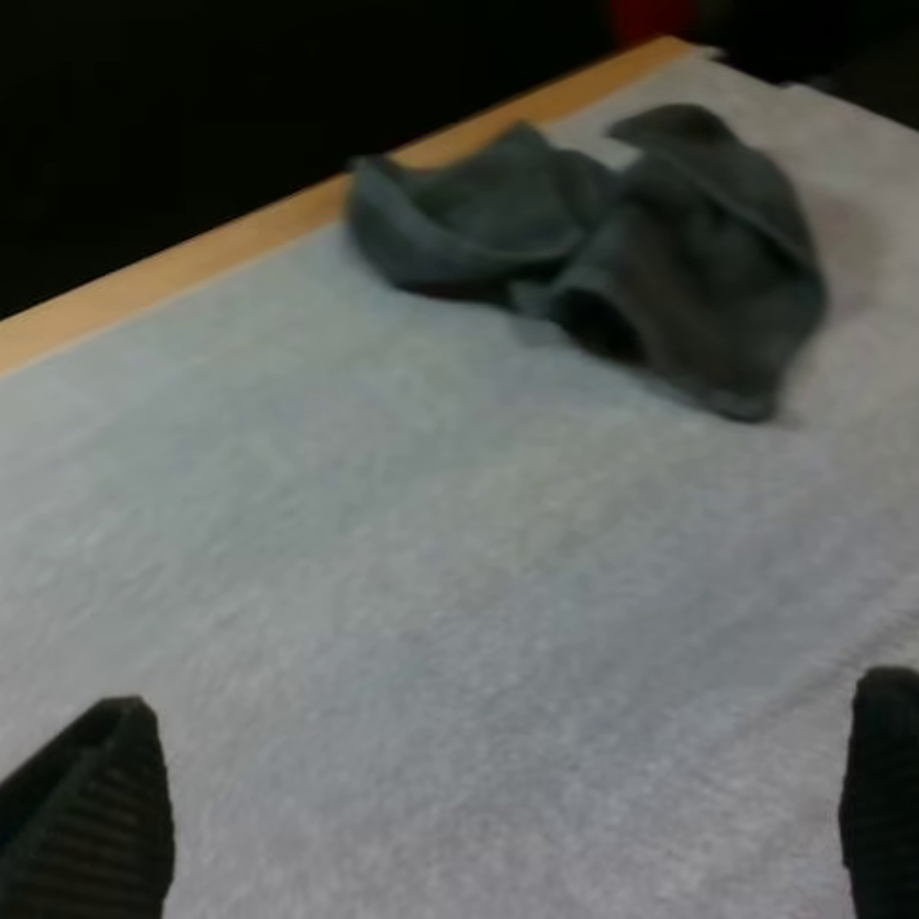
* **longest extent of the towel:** 22.2 cm.
